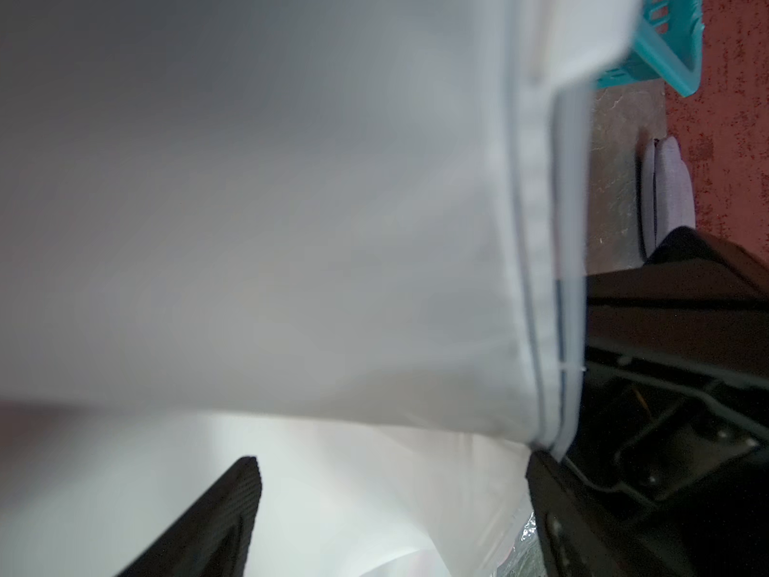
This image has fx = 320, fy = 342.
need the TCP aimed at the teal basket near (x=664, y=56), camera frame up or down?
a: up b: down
a
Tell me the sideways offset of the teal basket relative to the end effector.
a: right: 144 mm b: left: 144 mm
a
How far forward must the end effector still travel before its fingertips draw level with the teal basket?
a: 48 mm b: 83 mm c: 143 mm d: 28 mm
c
